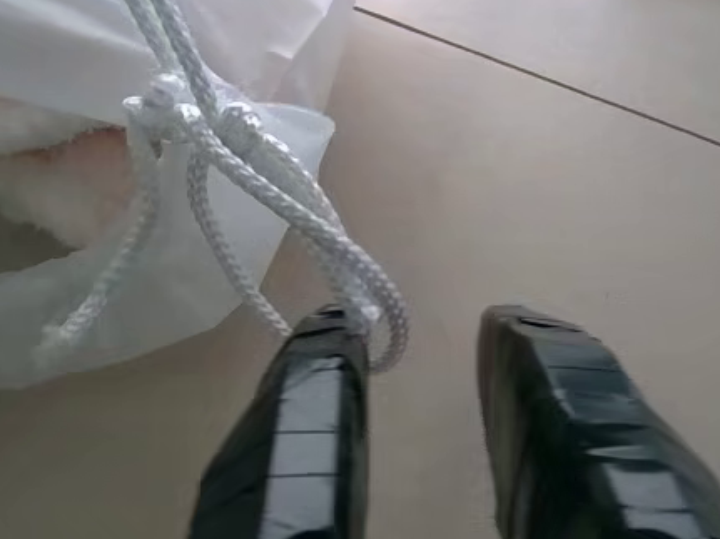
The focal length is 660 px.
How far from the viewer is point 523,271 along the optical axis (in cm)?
16.1

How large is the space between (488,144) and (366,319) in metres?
0.111

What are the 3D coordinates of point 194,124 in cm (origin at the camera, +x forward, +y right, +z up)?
(8.9, -2.2, 2.0)

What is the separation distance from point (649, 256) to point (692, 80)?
0.229 ft

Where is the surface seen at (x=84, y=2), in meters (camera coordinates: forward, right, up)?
(0.107, -0.045, 0.044)

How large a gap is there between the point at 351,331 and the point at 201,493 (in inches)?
1.15

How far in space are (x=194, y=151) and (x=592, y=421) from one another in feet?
0.221

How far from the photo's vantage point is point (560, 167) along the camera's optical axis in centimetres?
18.1

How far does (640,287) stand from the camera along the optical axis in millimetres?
158

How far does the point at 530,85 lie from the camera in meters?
0.203

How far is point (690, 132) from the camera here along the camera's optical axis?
186 mm

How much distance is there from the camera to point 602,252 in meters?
0.164

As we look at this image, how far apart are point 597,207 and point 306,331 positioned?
11.3 cm

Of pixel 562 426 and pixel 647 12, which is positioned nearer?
pixel 562 426

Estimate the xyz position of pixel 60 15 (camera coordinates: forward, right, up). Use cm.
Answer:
(10.7, -4.9, 4.2)

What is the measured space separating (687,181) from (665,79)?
4.1 cm

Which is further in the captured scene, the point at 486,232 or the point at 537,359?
the point at 486,232

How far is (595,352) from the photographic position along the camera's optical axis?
0.243ft

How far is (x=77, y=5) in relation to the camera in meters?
0.107

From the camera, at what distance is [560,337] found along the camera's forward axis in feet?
0.256
